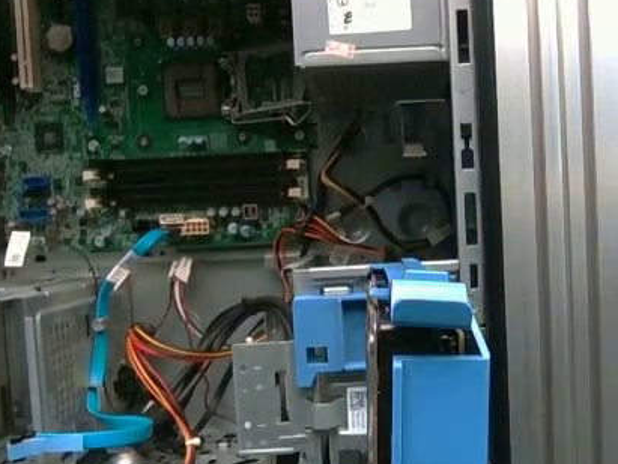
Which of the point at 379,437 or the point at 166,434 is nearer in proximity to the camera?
the point at 379,437

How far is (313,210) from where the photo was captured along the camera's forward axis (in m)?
0.430

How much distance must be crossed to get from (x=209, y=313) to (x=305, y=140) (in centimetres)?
15.4

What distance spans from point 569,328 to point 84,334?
13.94 inches

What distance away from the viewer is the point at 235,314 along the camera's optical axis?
1.393ft

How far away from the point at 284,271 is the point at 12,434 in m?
0.251

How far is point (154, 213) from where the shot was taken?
465 mm

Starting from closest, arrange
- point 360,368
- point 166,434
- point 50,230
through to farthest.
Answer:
point 360,368 < point 166,434 < point 50,230

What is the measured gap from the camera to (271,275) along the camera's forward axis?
47.1cm

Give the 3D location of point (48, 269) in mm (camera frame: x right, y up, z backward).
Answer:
(-199, -30, -482)

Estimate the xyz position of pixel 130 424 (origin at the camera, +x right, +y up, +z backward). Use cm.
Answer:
(-10.8, -11.7, -37.1)

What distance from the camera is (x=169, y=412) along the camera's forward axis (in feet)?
1.326

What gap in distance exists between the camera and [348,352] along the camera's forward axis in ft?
0.988

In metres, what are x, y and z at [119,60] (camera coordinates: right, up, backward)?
(-0.141, 0.128, -0.468)

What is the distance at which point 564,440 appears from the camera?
0.450m

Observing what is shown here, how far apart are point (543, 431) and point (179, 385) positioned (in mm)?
282

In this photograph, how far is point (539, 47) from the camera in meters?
0.449

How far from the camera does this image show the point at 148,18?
464 millimetres

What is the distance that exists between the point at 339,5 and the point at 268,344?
0.179 m

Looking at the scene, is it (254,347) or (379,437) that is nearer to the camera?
(379,437)

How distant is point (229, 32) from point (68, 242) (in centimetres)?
20.1

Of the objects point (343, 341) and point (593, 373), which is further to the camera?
point (593, 373)

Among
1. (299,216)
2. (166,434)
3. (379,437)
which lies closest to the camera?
(379,437)
